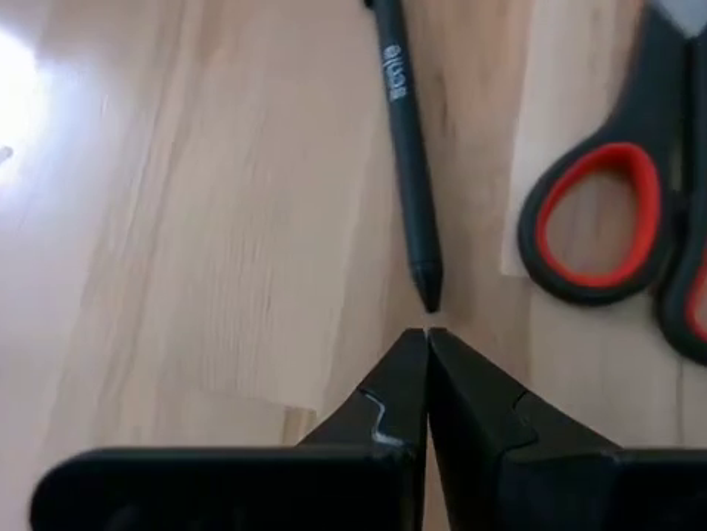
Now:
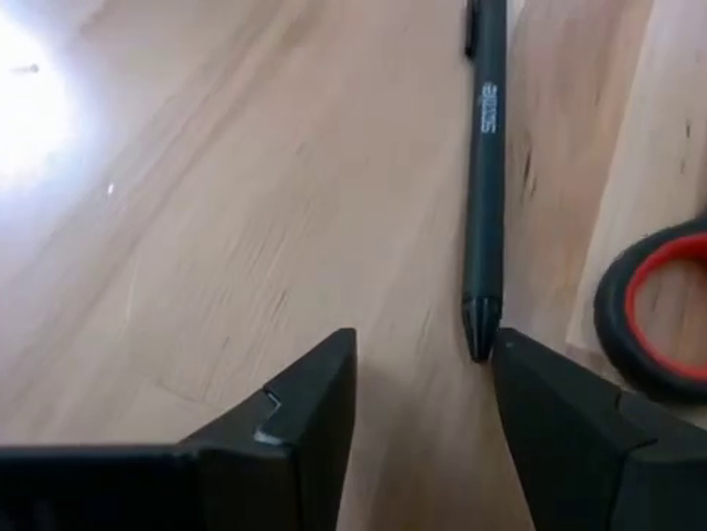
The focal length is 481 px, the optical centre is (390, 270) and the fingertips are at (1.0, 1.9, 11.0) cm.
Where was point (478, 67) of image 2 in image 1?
[379, 17]
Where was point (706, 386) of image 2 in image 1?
[614, 289]
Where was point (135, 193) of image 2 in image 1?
[134, 217]
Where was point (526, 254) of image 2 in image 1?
[456, 201]
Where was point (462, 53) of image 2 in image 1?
[362, 5]
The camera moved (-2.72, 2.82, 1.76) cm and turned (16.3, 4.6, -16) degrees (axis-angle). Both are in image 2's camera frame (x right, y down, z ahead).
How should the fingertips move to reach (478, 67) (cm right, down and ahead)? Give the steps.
Match in image 1: (379, 17)
Lens distortion: small
With the camera's turn undone = (379, 17) rotated by (-16.3, -4.6, 16) degrees = (389, 172)
Shift in y = 172 - 67 = 105 px
Pixels from centre = 172 - 270 = -98 px
Depth = (focal length · move down - pixels from centre · move ahead) / shift = (481 · 2.82 - (-98) · 1.76) / 105 = (1356.42 - (-172.48)) / 105 = 1528.9 / 105 = 14.6 cm
Right of the camera = (x - centre x) · depth / focal length = (478 - 390) · 14.6 / 481 = 2.7 cm
Down from the camera = (y - centre y) · depth / focal length = (67 - 270) · 14.6 / 481 = -6.2 cm
Offset = (right, down, depth) - fingertips = (2.7, -6.2, 14.6) - (1.0, 1.9, 11.0) = (1.7, -8.1, 3.6) cm
Would the fingertips close on that exact spot? no
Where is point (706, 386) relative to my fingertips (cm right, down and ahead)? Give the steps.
Match in image 1: (614, 289)
Lens distortion: small
With the camera's turn undone = (614, 289) rotated by (-16.3, -4.6, 16) degrees = (549, 487)
Shift in x = 549 - 706 = -157 px
Pixels from centre = 549 - 390 = 159 px
Depth = (focal length · move right - pixels from centre · move ahead) / shift = (481 · (-2.72) - 159 · 1.76) / (-157) = (-1308.32 - 279.84) / (-157) = -1588.16 / (-157) = 10.1 cm
Right of the camera = (x - centre x) · depth / focal length = (706 - 390) · 10.1 / 481 = 6.6 cm
Down from the camera = (y - centre y) · depth / focal length = (386 - 270) · 10.1 / 481 = 2.4 cm
Offset = (right, down, depth) - fingertips = (6.6, 2.4, 10.1) - (1.0, 1.9, 11.0) = (5.6, 0.5, -0.9) cm
Would the fingertips close on that exact spot? no
